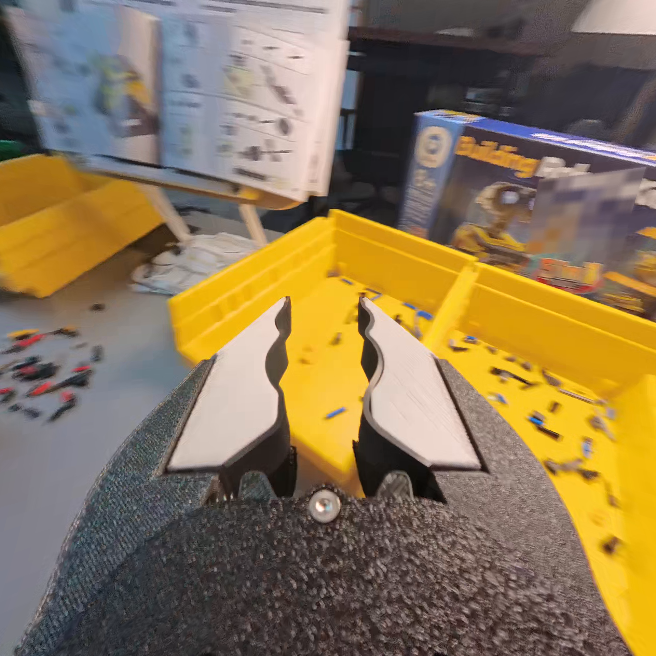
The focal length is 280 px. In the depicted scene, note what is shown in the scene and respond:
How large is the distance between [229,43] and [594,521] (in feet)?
1.706

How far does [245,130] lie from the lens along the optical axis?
0.255 meters

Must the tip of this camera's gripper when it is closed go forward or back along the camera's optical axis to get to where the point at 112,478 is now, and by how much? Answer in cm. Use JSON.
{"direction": "back", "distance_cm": 9.3}

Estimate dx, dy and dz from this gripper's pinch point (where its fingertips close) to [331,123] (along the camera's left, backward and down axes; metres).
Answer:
(-0.003, -0.111, -0.182)

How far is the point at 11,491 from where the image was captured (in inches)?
8.97

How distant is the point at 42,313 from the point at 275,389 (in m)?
0.466

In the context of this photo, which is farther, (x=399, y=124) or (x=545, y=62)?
(x=399, y=124)

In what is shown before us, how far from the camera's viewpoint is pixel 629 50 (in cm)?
25.8

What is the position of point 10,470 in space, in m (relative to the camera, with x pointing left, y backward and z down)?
(0.275, -0.238, 0.124)

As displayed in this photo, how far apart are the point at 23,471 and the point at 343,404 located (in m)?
0.290

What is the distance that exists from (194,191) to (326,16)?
204mm

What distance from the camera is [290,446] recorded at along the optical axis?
24.5 cm

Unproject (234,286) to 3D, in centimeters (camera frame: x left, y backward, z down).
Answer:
(10.5, -30.7, -4.6)

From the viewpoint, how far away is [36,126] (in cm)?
314.6

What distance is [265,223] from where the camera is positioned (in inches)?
80.04

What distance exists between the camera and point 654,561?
0.635 feet

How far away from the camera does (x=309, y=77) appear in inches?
9.67

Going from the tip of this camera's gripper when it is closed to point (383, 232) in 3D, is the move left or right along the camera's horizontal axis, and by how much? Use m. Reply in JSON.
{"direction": "right", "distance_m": 0.079}

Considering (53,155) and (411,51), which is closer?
(53,155)

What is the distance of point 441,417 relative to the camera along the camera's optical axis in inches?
2.89

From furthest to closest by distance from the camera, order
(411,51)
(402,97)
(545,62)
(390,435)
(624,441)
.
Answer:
(402,97) → (411,51) → (545,62) → (624,441) → (390,435)

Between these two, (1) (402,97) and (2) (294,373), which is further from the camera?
(1) (402,97)

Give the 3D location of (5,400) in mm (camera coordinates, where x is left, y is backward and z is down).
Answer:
(328, -280, 73)

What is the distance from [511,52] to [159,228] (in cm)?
139.1

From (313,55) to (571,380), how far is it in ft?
1.466

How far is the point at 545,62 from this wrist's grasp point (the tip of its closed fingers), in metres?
1.523

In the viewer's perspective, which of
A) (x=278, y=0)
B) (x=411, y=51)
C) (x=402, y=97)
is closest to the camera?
(x=278, y=0)
